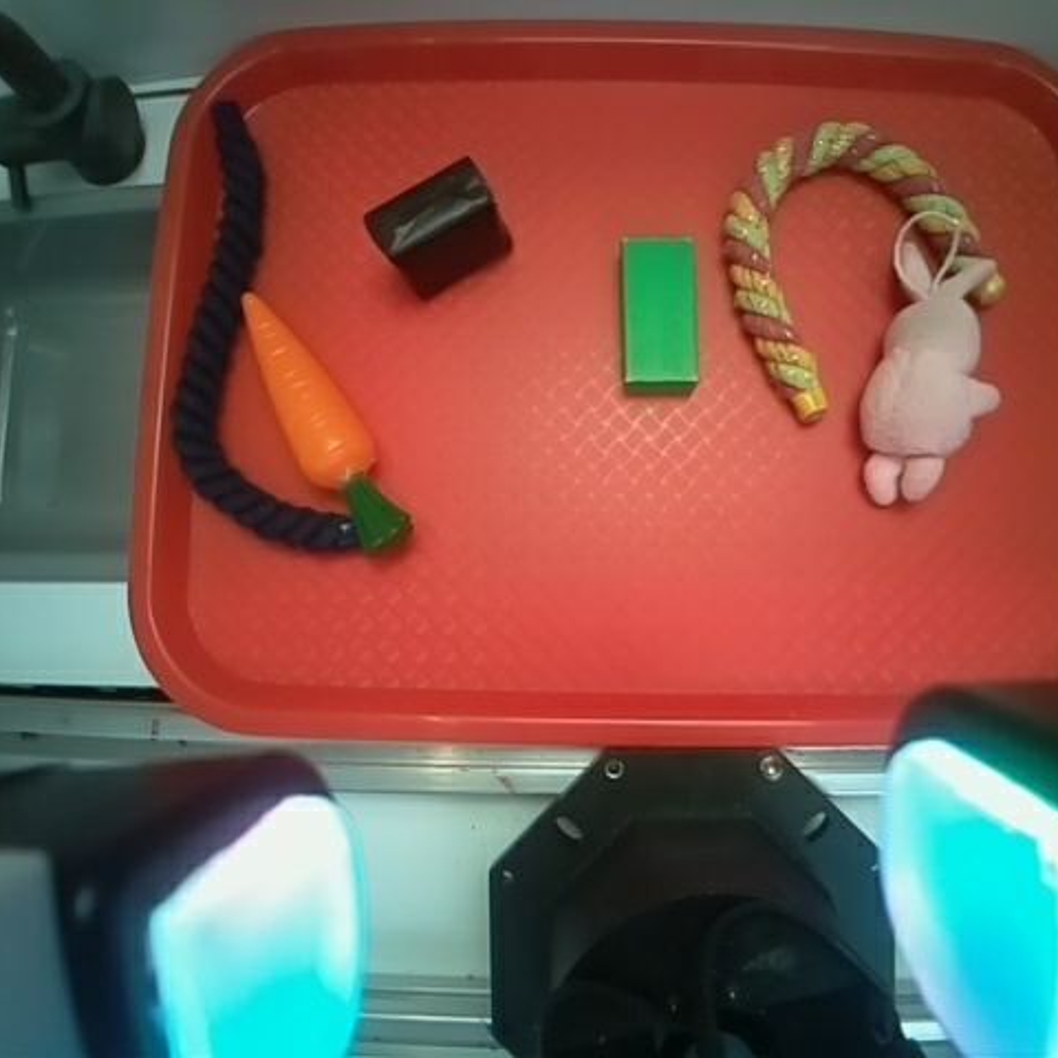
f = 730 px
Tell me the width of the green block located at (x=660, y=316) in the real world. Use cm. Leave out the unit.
2.9
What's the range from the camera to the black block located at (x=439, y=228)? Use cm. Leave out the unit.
26.1
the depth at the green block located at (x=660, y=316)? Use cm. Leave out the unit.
28.1
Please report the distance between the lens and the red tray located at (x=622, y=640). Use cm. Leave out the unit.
28.7
